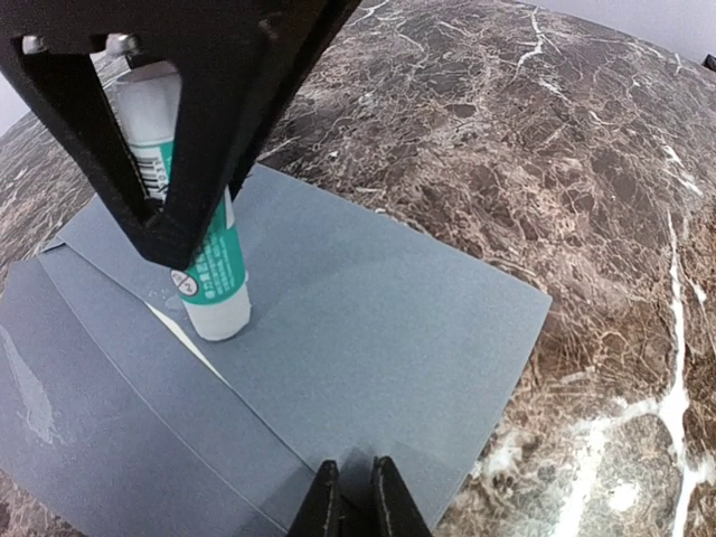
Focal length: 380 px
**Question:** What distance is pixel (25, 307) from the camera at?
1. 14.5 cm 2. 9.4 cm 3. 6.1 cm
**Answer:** 1

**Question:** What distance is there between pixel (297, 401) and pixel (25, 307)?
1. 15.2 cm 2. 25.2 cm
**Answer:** 1

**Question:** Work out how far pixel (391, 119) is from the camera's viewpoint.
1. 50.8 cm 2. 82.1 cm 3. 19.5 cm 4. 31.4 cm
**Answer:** 3

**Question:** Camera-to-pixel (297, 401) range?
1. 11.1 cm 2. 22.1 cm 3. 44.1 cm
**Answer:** 1

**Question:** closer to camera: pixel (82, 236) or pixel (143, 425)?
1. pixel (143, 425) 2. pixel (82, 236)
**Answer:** 1

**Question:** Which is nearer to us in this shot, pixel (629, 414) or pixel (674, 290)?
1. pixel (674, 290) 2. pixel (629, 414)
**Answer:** 2

